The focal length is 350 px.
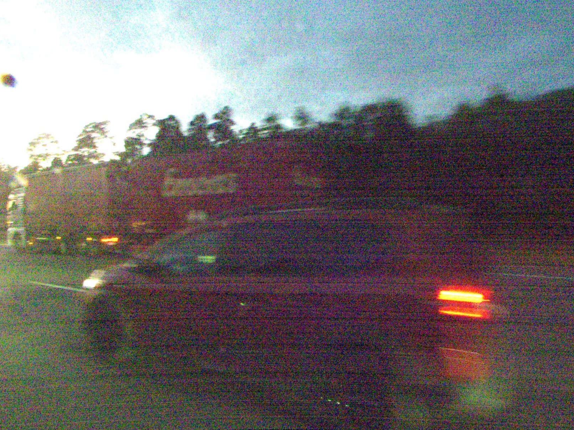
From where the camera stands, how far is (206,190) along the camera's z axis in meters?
11.9

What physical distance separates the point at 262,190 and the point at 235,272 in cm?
785

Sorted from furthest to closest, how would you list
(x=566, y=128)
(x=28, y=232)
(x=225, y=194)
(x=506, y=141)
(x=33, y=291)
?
(x=506, y=141)
(x=566, y=128)
(x=28, y=232)
(x=225, y=194)
(x=33, y=291)

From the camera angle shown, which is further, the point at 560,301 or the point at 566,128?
the point at 566,128

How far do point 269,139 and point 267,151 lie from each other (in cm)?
34

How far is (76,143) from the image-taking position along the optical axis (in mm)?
71138

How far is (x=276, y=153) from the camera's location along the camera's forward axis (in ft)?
34.6

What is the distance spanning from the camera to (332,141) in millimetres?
11101

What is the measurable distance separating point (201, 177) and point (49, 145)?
75616 millimetres

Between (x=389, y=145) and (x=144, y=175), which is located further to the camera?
(x=389, y=145)

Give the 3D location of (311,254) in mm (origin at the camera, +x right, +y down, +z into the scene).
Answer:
(189, 299, 2755)

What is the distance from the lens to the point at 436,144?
33.5 metres

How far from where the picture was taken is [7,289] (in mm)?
7860

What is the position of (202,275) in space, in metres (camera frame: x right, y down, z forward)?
(-0.77, 0.53, 3.19)

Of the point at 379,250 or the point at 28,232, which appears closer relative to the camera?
the point at 379,250

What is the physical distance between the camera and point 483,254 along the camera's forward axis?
2188mm

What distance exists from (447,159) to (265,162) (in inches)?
1084

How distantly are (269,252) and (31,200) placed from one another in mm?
20401

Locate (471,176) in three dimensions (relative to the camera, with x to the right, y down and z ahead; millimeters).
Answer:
(17322, -3467, 33834)

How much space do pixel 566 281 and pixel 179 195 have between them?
11.7 m

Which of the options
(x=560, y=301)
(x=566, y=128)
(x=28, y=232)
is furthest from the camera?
(x=566, y=128)

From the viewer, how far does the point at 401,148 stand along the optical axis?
1370 inches

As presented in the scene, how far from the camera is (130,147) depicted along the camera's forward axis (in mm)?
73314
